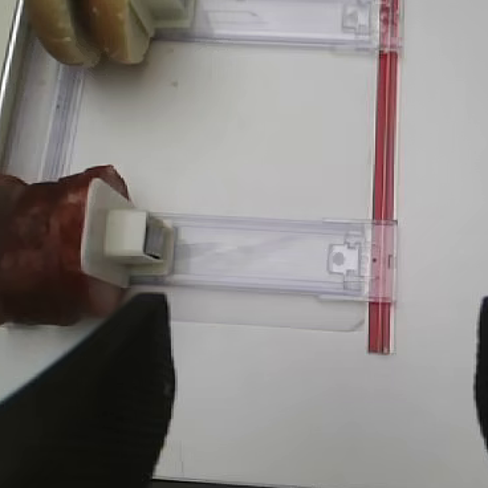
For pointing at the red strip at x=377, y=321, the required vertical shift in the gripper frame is down.
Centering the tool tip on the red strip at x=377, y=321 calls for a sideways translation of 2.5 cm right.
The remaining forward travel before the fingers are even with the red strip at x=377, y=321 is 15.1 cm.
